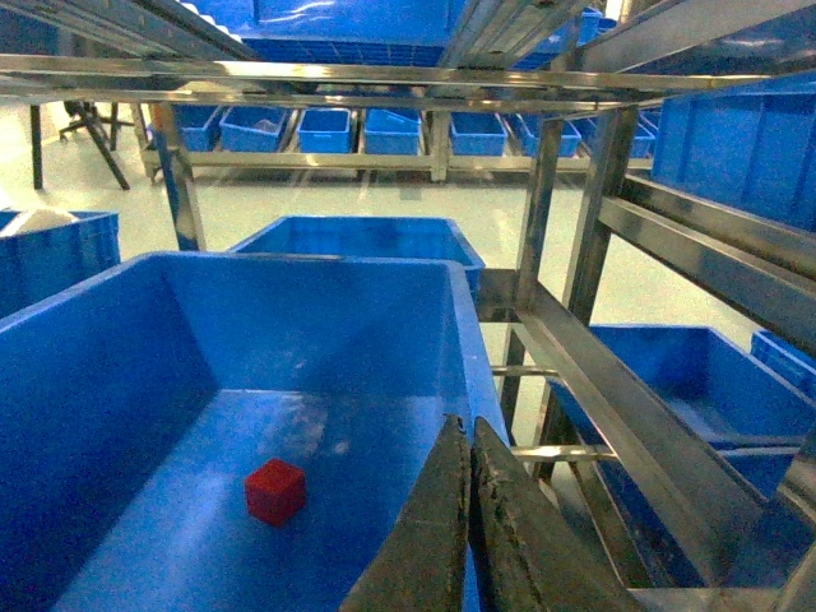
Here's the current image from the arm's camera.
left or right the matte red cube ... left
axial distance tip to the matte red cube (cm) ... 20.8
